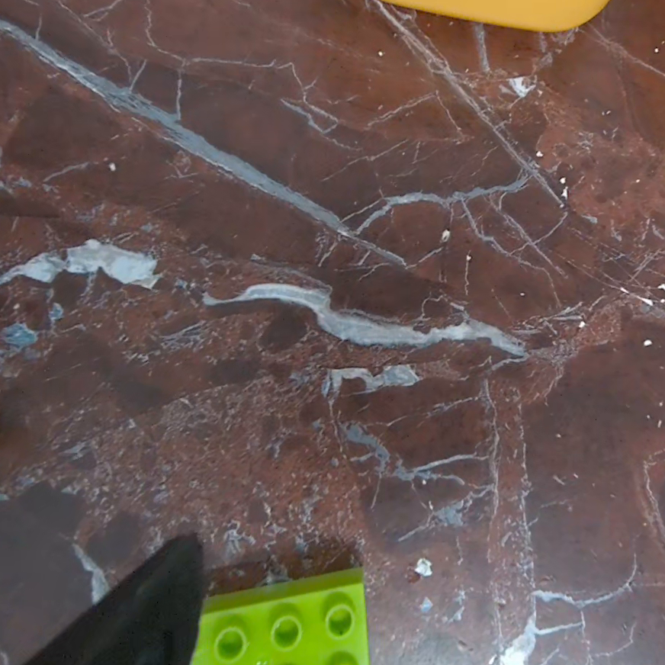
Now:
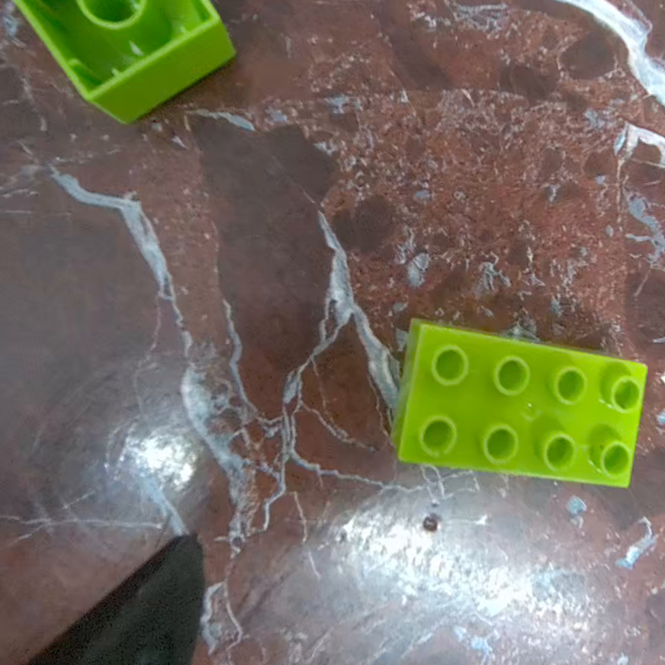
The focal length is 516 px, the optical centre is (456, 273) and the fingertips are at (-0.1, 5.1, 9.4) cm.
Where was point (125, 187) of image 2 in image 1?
out of view
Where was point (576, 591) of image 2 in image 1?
out of view
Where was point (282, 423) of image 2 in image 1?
out of view
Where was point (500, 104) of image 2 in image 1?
[215, 397]
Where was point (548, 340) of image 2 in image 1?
[300, 577]
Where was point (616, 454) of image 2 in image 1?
out of view
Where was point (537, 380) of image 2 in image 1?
[256, 639]
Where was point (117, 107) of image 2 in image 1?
out of view
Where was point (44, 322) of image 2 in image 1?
out of view
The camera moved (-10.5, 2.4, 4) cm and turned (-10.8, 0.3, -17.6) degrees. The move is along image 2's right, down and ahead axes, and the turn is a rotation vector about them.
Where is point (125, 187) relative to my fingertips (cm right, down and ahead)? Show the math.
Same point in image 1: out of view, so can't triangulate
Depth ≈ 12.8 cm
Right of the camera = (x − centre x) × depth / focal length = (125 − 456) × 12.8 / 516 = -8.2 cm
Down from the camera = (y − centre y) × depth / focal length = (187 − 273) × 12.8 / 516 = -2.1 cm
Offset = (right, down, depth) − fingertips = (-8.2, -2.1, 12.8) − (-0.1, 5.1, 9.4) = (-8.1, -7.2, 3.4) cm
Between the fingers? no
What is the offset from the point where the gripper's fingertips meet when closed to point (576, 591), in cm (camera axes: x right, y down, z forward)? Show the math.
Same point in image 1: out of view, so can't triangulate
Depth ≈ 15.7 cm
Right of the camera ≈ 3.7 cm
Down from the camera ≈ 9.1 cm
Offset = (right, down, depth) − fingertips = (3.7, 9.1, 15.7) − (-0.1, 5.1, 9.4) = (3.8, 4.0, 6.3) cm
Between the fingers? no
